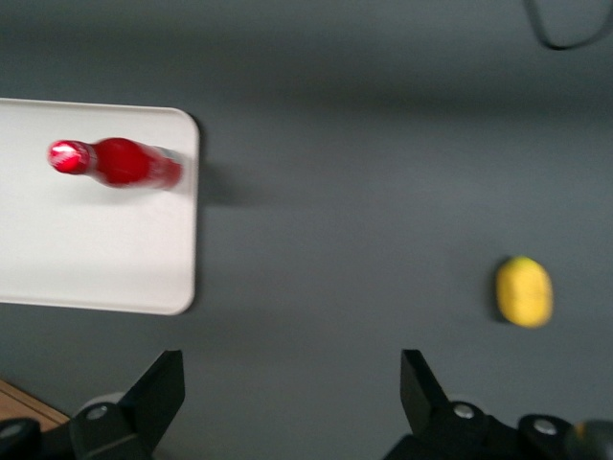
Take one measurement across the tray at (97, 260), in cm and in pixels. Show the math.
Actual size ≈ 26.7 cm
Opposite edges: (93, 309), (100, 105)
Apparent size = sqrt((100 - 93)^2 + (309 - 105)^2) = 204 px
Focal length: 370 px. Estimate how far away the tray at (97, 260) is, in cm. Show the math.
Depth = focal length * actual size / apparent size = 370 * 26.7 / 204 = 48.4 cm
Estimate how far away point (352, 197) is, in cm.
47.2
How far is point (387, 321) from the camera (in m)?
0.49
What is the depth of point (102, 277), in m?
0.49
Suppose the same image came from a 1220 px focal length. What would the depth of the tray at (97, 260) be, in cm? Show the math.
Depth = focal length * actual size / apparent size = 1220 * 26.7 / 204 = 159.7 cm
